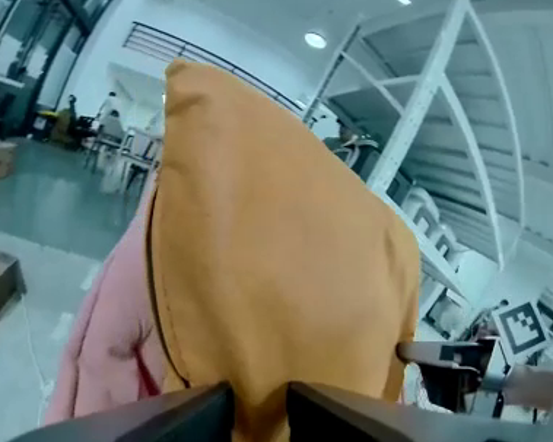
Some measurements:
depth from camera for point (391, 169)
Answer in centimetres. About 54.2 cm.
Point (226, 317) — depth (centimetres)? About 10.0 cm.
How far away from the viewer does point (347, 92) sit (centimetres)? About 88.2 cm.
